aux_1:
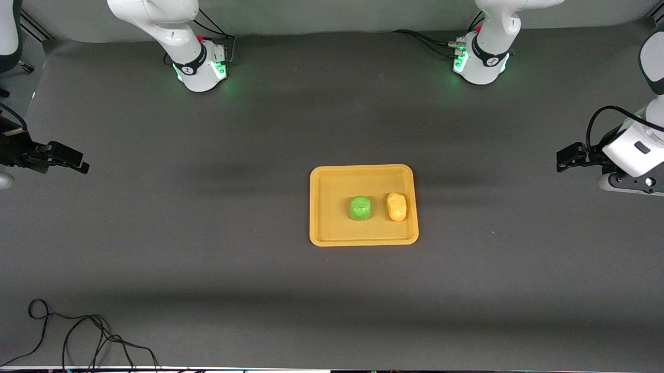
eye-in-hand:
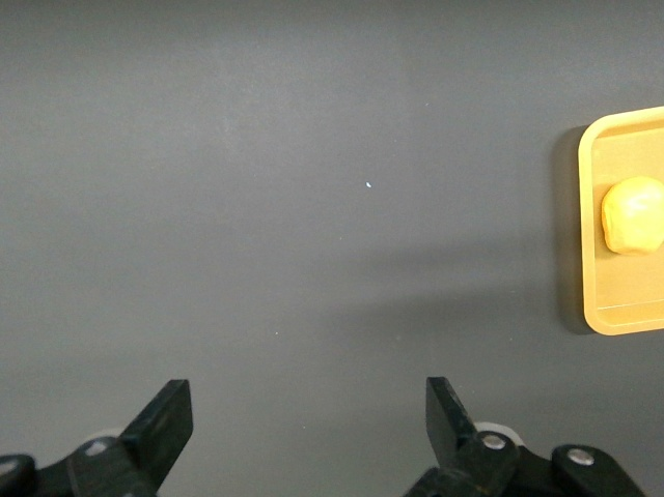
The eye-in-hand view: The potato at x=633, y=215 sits 44.5 cm from the camera.
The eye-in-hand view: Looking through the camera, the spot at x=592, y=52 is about 45.2 cm away.
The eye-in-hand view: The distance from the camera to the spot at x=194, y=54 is 46.1 cm.
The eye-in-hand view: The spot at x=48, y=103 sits 47.4 cm from the camera.
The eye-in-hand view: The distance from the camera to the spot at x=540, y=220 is 49.1 cm.
